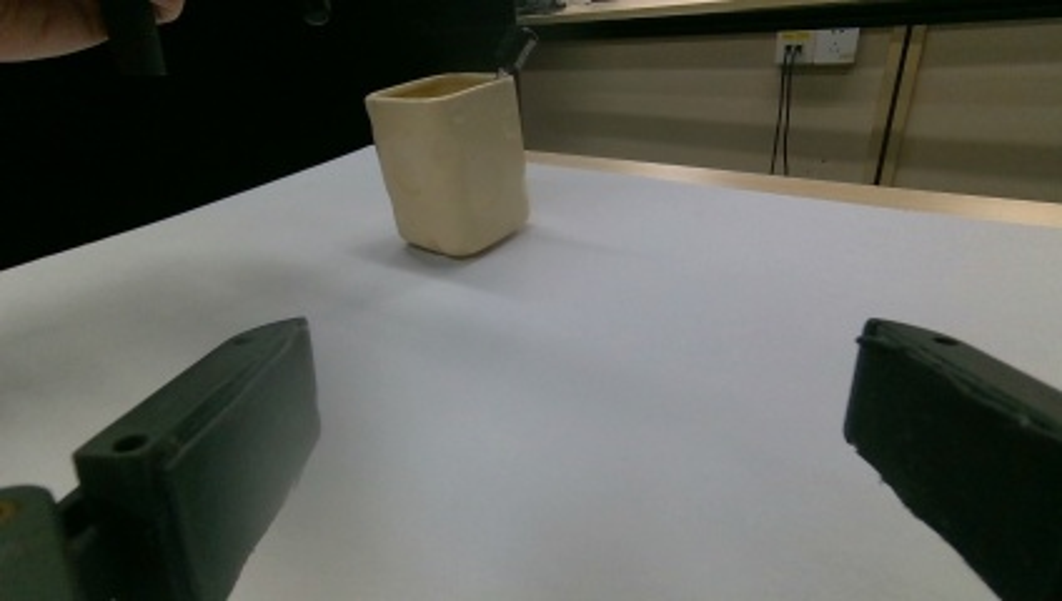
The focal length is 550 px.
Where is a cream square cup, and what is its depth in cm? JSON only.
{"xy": [447, 136], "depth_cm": 32.9}
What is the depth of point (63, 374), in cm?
30.9
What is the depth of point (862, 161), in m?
1.321
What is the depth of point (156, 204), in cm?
77.4
